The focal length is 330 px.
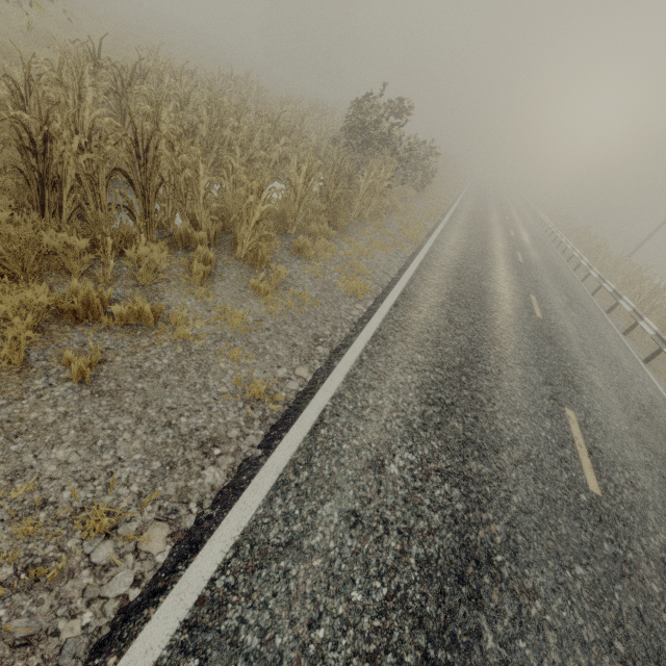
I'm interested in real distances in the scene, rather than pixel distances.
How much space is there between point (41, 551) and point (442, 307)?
692 centimetres

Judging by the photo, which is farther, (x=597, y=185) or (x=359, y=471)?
(x=597, y=185)

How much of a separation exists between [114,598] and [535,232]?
29.0 meters

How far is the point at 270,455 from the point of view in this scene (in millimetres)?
3152

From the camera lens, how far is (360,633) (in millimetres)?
2307

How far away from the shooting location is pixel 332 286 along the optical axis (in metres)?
6.50

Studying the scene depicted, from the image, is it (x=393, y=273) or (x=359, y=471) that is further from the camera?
(x=393, y=273)

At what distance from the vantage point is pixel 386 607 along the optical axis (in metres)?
2.48

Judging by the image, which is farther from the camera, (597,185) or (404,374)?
(597,185)

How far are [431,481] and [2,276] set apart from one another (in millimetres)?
5364

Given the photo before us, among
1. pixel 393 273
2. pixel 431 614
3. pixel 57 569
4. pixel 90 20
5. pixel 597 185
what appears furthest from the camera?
pixel 597 185

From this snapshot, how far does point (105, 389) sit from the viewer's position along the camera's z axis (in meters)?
3.17

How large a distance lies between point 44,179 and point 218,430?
418 cm

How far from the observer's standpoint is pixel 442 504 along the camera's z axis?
11.0 ft

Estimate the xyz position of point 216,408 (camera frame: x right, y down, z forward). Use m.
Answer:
(-1.21, 0.79, 3.48)

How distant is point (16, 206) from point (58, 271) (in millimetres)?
1857

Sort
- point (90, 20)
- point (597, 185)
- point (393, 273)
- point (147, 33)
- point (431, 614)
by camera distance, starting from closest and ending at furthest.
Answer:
point (431, 614)
point (393, 273)
point (90, 20)
point (147, 33)
point (597, 185)

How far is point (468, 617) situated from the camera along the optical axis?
2.62 meters

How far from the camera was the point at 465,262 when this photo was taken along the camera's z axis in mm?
10680

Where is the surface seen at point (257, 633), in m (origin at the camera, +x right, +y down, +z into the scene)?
(-0.48, 1.92, 2.13)
